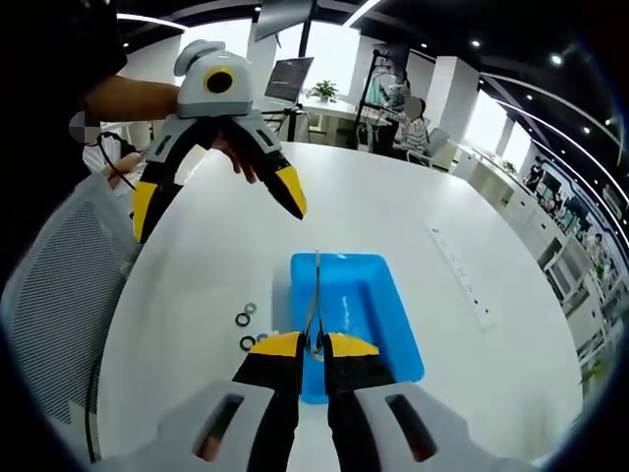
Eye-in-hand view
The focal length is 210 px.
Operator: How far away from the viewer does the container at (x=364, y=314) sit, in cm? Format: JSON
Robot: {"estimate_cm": 25.6}
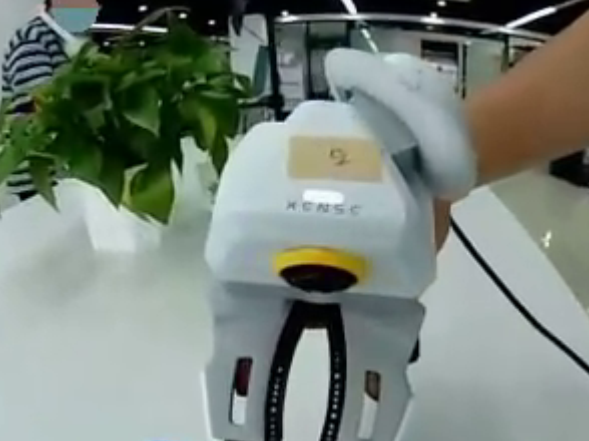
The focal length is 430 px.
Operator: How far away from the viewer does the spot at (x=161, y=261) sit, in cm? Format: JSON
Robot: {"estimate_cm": 55.4}
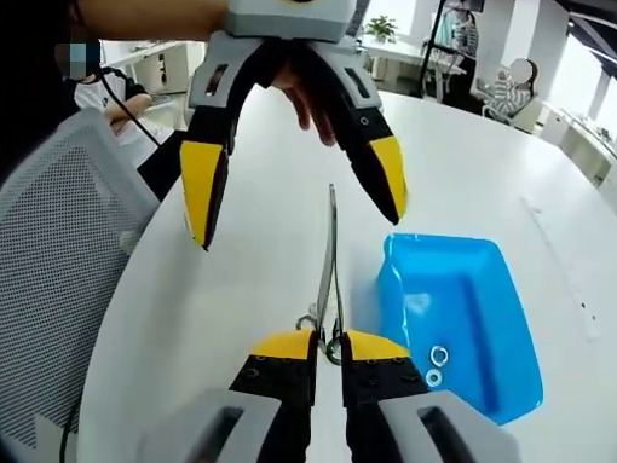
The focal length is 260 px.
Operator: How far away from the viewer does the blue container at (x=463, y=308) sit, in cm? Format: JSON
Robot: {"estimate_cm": 21.0}
